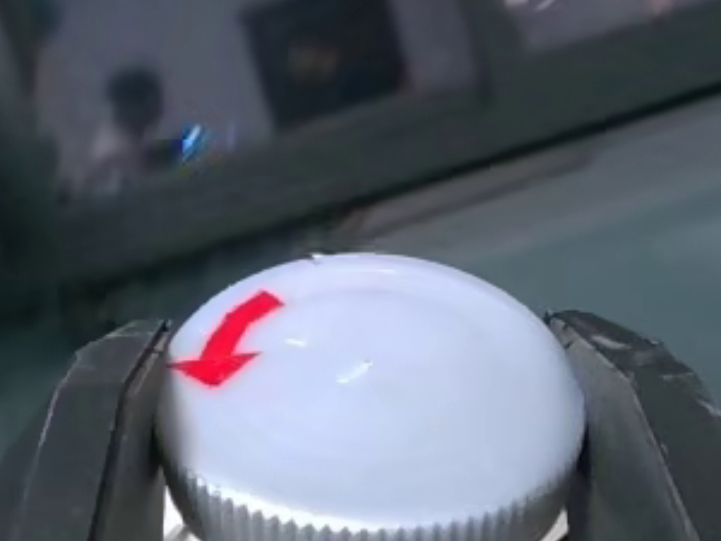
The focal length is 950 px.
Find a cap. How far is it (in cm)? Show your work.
Pixel: (376, 419)
Edge pixels: (159, 426), (582, 426)
Size in pixels = 582 − 159 = 423 px
True size ≈ 5.4 cm
Depth = focal length × true size ÷ size in pixels = 950 × 5.4 ÷ 423 = 12.1 cm
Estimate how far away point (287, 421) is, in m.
0.120
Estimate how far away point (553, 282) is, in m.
1.149
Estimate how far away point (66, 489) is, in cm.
10.0
